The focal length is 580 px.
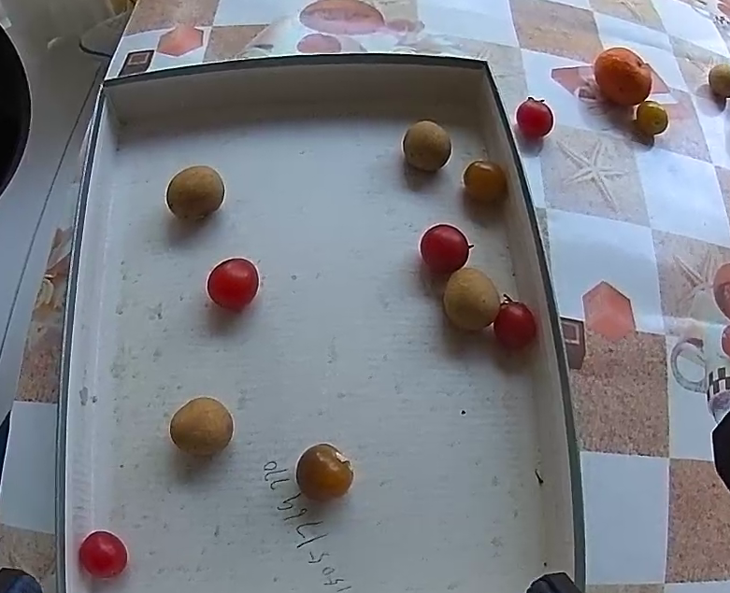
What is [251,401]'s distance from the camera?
0.802 ft

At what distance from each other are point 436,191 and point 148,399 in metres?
0.17

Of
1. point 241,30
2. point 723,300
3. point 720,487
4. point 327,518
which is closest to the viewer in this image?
point 327,518

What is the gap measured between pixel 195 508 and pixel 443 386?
121 mm

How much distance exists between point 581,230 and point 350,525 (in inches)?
7.67

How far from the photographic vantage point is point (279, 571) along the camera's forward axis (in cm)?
21.7

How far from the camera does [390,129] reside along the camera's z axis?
30.9 cm

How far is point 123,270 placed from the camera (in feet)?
0.88

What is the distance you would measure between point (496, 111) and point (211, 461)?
225 mm

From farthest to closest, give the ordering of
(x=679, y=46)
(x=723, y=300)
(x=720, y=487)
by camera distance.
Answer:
(x=679, y=46) > (x=723, y=300) > (x=720, y=487)

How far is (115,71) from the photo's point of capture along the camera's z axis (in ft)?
1.08

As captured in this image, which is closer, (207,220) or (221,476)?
(221,476)

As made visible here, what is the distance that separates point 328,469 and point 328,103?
200 millimetres

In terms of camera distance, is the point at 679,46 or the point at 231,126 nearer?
the point at 231,126

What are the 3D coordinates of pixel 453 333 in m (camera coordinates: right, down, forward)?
(0.041, 0.016, 0.264)

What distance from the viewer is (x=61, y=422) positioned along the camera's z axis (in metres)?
0.21

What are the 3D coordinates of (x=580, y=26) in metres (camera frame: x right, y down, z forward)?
(0.160, -0.201, 0.367)

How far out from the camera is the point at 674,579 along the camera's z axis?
22.9cm

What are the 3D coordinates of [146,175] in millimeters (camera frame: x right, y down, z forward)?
(-114, -69, 289)

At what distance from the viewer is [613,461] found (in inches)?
9.87

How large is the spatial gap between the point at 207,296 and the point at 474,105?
0.18 metres

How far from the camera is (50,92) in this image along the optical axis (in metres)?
1.02

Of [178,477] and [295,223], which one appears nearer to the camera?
[178,477]
